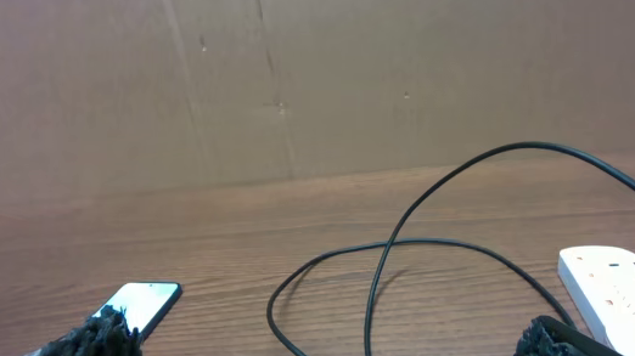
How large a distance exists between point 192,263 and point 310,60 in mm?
324

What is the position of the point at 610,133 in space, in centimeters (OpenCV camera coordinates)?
(42.0, -6.5, 54.3)

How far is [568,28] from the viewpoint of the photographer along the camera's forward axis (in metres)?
0.505

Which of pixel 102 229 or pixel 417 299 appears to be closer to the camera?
pixel 417 299

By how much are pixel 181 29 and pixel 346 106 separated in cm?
26.6

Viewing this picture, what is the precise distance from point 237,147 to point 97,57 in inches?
9.97

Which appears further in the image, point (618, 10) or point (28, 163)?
point (28, 163)

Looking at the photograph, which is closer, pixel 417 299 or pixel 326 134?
pixel 417 299

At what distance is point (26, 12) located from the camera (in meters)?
0.625

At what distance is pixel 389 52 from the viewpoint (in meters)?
0.557

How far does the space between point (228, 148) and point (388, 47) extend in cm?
29.9

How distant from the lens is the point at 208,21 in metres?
0.583

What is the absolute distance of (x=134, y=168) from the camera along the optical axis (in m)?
0.703

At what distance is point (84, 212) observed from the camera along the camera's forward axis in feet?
2.295

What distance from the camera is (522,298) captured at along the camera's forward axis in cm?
33.4

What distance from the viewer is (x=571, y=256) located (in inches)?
13.13

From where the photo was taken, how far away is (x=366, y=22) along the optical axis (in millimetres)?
547

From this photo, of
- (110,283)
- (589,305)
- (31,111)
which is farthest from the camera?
(31,111)

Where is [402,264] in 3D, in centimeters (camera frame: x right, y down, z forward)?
(8.9, 9.1, 40.9)

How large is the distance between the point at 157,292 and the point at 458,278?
0.313 meters

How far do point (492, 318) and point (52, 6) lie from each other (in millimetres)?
722

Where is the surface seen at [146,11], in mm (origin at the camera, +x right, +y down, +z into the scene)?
(-248, -243, 593)

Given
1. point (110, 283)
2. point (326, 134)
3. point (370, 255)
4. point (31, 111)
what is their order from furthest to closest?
point (31, 111)
point (326, 134)
point (110, 283)
point (370, 255)
